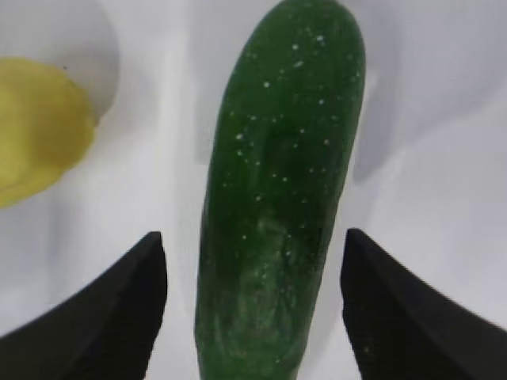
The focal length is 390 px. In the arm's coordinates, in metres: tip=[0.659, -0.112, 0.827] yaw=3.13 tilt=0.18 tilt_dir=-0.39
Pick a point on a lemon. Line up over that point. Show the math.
Lemon: at (35, 130)
Spot straight below the gripper: (251, 257)
Gap right in the picture: about -0.065 m
Gap up in the picture: about 0.037 m
Picture right, in the arm's axes = (cos(yaw), sin(yaw)) = (cos(3.13), sin(3.13)) = (-1.000, 0.012)
Picture up, in the arm's axes = (-sin(yaw), cos(yaw)) = (-0.012, -1.000)
Move = gap right * picture right + gap up * picture up = -0.065 * (-1.000, 0.012) + 0.037 * (-0.012, -1.000) = (0.065, -0.038) m
New position = tip + move = (0.659, -0.112) + (0.065, -0.038) = (0.724, -0.150) m
Length of the move = sqrt(0.065^2 + (-0.038)^2) = 0.075 m
Lined up before moving (within 0.02 m)? 0.075 >= 0.02, so no
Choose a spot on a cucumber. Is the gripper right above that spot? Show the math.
Cucumber: at (277, 198)
Spot straight below the gripper: (251, 257)
Gap right in the picture: about 0.008 m
Gap up in the picture: about 0.020 m
Picture right, in the arm's axes = (cos(yaw), sin(yaw)) = (cos(3.13), sin(3.13)) = (-1.000, 0.012)
Picture up, in the arm's axes = (-sin(yaw), cos(yaw)) = (-0.012, -1.000)
Move = gap right * picture right + gap up * picture up = 0.008 * (-1.000, 0.012) + 0.020 * (-0.012, -1.000) = (-0.008, -0.020) m
New position = tip + move = (0.659, -0.112) + (-0.008, -0.020) = (0.651, -0.132) m
Length of the move = sqrt((-0.008)^2 + (-0.020)^2) = 0.022 m
Lined up (within 0.02 m)? 0.022 >= 0.02, so no
